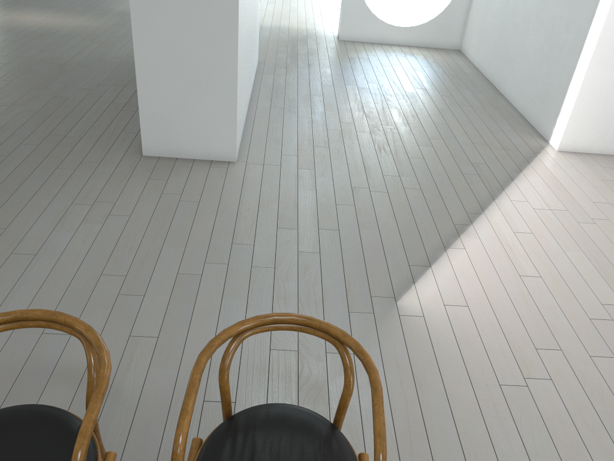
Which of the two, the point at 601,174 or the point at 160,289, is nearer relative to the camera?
the point at 160,289

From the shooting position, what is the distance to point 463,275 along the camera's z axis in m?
3.09

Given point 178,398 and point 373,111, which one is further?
point 373,111

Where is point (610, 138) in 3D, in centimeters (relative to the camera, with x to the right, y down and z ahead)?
(269, -67, 472)

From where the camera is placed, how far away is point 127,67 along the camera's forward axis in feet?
18.7

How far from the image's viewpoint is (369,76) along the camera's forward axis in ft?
20.3

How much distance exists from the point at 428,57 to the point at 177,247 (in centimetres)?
519

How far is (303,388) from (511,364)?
1.01m

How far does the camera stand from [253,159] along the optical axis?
412cm

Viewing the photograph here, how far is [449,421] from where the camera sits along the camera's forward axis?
2222 millimetres

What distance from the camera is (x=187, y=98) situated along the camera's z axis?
379cm

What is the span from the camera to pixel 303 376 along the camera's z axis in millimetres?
2359

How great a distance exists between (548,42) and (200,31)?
339 cm

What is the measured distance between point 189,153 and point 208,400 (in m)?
2.24

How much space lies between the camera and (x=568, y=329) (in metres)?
2.77

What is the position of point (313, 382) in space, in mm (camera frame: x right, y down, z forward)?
(30, 737, 2331)

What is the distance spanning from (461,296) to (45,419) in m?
2.13

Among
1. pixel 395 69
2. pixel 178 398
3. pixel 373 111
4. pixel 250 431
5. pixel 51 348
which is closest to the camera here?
pixel 250 431

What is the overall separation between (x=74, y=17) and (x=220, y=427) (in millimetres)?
7259

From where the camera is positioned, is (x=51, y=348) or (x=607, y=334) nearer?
(x=51, y=348)

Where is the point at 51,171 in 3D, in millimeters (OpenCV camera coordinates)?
(-1772, -295, 3691)

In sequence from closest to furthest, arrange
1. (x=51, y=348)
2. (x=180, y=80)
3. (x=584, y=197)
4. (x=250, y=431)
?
1. (x=250, y=431)
2. (x=51, y=348)
3. (x=180, y=80)
4. (x=584, y=197)

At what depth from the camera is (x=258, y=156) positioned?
417 cm
